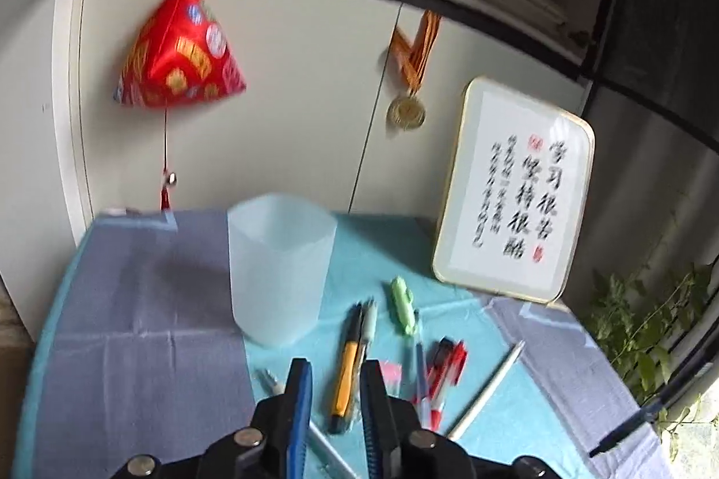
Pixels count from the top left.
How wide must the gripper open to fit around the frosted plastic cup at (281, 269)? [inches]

2.8 inches

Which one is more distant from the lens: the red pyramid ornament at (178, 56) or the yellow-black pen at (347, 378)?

The red pyramid ornament

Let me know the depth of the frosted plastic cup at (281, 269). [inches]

8.7 inches

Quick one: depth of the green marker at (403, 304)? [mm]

326 millimeters

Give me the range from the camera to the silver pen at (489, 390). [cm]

27.5 centimeters

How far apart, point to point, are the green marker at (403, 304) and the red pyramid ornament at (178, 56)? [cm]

37.9 centimeters

